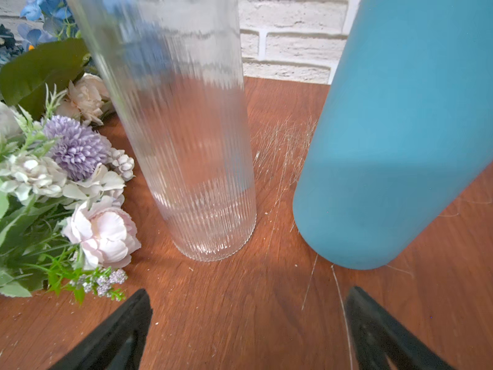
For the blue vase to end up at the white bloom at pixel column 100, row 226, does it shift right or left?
left
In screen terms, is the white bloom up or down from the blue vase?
down
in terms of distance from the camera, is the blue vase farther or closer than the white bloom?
closer
